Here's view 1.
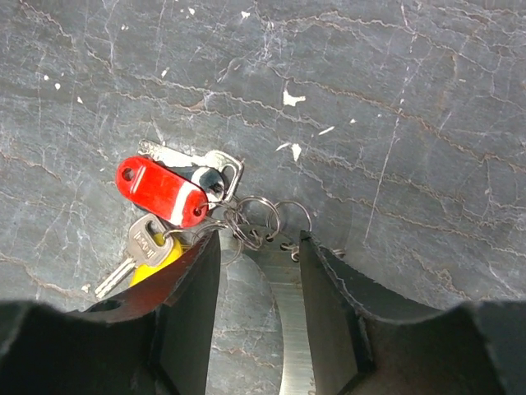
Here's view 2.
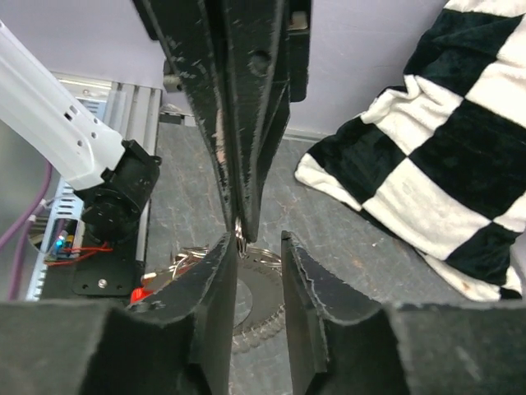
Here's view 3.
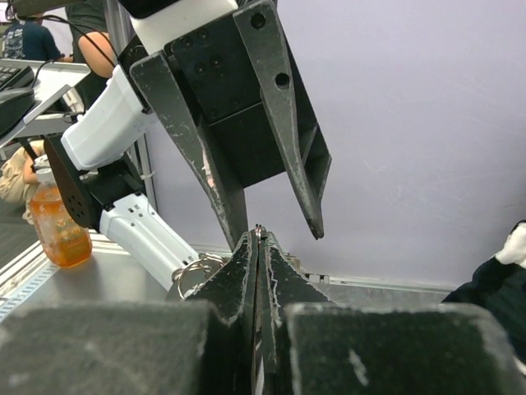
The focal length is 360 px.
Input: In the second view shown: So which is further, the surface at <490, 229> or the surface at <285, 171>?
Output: The surface at <285, 171>
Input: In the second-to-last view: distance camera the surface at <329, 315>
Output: About 6.9 centimeters
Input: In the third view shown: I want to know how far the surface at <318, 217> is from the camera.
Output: About 17.1 centimeters
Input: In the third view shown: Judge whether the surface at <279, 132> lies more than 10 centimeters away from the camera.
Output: Yes
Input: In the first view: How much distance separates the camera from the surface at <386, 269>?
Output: About 17.1 centimeters
